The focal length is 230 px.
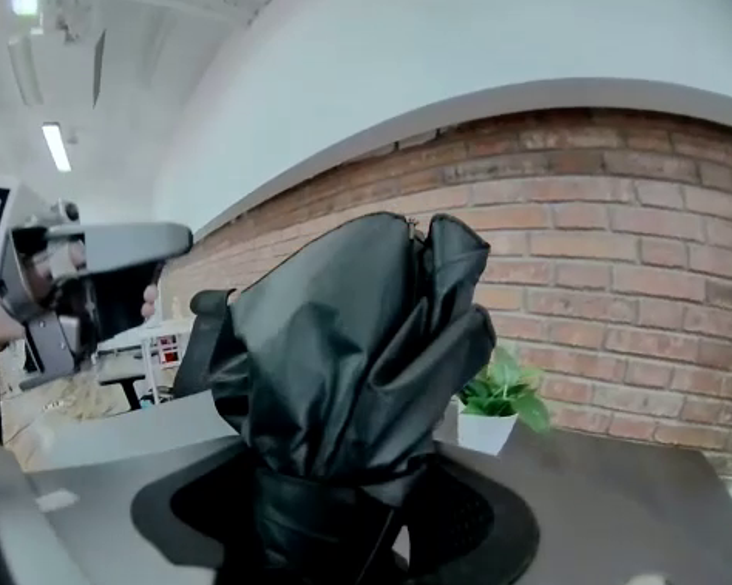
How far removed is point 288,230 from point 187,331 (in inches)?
43.00

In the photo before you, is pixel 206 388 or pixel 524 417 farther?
pixel 206 388

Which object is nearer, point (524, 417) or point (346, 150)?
point (524, 417)

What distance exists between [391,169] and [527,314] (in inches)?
19.33

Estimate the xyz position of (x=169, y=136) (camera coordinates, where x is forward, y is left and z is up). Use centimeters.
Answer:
(215.9, 246.5, 218.4)

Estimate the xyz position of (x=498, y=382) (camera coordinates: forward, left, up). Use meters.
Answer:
(0.325, -0.207, -0.131)

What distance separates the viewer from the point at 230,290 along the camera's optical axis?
98.4 cm

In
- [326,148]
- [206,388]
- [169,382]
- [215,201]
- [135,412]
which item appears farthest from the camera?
[169,382]

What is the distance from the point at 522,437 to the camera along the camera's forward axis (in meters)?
0.37

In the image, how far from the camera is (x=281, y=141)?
2.269ft

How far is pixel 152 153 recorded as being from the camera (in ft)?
7.80

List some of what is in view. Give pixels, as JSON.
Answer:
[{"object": "umbrella", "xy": [349, 351]}]

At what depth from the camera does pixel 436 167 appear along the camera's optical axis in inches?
21.73

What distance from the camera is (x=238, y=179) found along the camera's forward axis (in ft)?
2.88

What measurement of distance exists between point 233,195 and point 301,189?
13.75 inches

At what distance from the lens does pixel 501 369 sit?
1.077 ft

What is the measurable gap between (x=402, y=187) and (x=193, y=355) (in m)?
1.22

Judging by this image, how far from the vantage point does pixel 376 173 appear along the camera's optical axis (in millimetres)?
650
